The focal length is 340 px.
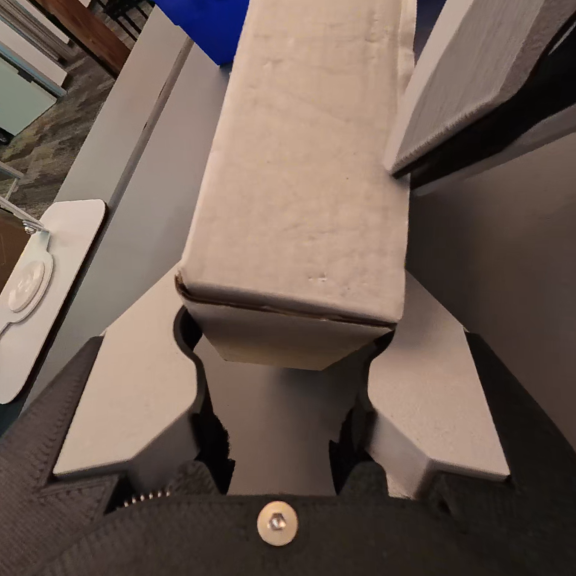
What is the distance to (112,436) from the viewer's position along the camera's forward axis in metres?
0.067

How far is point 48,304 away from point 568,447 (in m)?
0.417

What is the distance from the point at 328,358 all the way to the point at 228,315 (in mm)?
53

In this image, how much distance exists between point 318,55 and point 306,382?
0.461 feet

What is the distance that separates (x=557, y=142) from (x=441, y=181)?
11.7 centimetres

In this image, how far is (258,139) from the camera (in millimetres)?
86

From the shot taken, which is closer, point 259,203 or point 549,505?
point 549,505

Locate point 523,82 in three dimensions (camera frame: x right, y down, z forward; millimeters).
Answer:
(43, -37, 62)

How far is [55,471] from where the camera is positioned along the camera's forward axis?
0.201 feet

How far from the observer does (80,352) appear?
0.086 metres

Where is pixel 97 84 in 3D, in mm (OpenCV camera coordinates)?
(-1664, -1774, 2974)

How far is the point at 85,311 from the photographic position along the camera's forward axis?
1.047 ft

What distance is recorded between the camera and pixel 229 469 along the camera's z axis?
18.3cm

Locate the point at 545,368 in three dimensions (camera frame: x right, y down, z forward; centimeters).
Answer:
(9.7, 3.0, 12.9)

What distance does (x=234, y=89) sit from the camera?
0.294 feet

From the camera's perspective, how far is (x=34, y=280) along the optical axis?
1.231 feet

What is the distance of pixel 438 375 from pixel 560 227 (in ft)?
0.366

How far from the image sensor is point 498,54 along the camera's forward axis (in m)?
0.060
